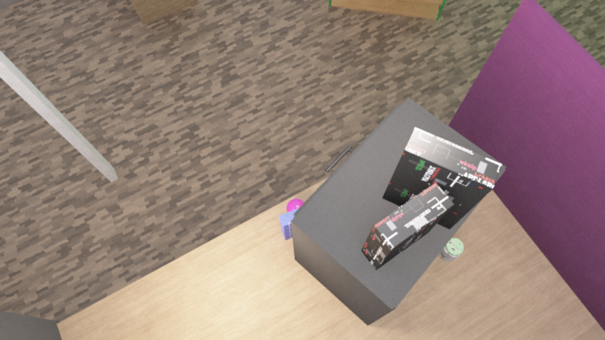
Measured in 3D, the distance from the jar at [452, 249] to the spot at pixel [337, 235] is 0.5 m.
Relative to the camera, the spot at pixel [217, 142] sits at a depth of 2.7 m.
The range from the camera to the box at [443, 170] is 0.9 m.
